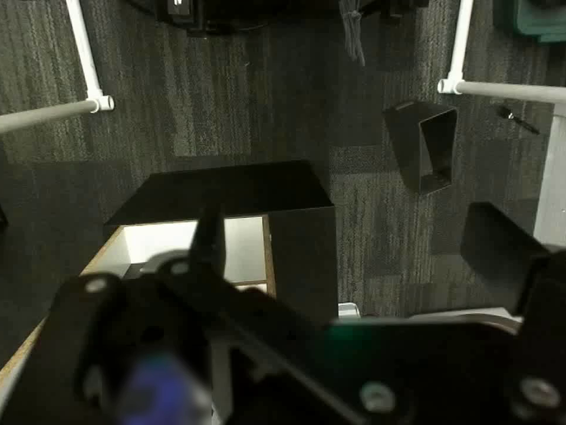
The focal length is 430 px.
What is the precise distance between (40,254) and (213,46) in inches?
22.69

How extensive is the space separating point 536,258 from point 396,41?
80.5cm

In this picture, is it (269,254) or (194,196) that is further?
(194,196)

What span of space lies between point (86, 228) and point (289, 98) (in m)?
0.51

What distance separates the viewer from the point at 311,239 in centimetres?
69.6

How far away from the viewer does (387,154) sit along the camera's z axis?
900mm

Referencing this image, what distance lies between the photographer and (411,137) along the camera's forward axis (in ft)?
2.80

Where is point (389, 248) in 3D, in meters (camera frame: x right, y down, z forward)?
(0.236, 0.079, 0.958)

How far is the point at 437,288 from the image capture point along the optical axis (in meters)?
0.99

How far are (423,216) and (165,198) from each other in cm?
54.5

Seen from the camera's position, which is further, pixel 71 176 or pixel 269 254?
pixel 71 176

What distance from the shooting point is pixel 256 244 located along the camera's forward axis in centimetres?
68.1

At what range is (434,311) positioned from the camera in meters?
1.00

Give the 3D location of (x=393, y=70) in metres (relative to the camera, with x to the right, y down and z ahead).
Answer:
(0.219, -0.281, 0.851)

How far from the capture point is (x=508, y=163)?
2.989 ft

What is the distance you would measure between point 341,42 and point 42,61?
0.57 meters

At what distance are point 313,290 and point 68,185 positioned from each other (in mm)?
555

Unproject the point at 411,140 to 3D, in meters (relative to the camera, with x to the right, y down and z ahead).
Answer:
(0.256, -0.143, 0.860)

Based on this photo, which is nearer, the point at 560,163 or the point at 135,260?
the point at 135,260

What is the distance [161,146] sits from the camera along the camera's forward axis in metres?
0.88

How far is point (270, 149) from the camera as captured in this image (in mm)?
889
